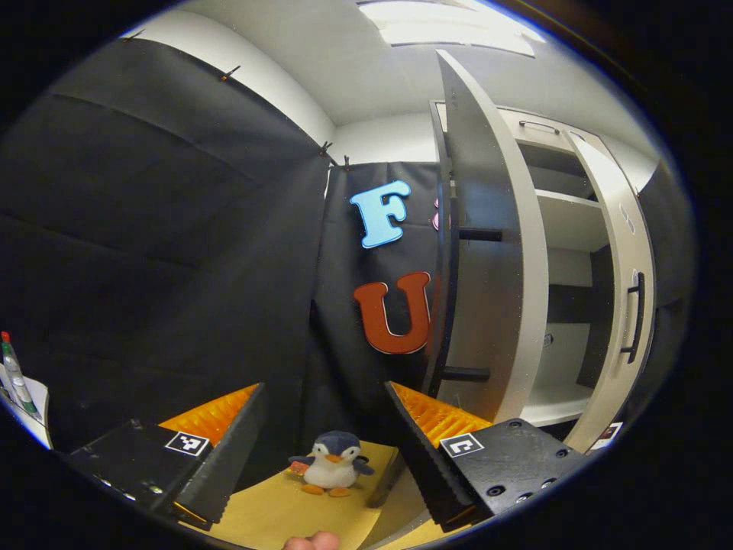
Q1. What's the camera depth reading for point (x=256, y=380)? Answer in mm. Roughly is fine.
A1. 710

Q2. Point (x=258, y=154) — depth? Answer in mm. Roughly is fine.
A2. 677

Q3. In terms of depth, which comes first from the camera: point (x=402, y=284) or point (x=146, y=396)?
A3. point (x=146, y=396)

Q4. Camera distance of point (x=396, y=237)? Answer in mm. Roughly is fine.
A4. 1108

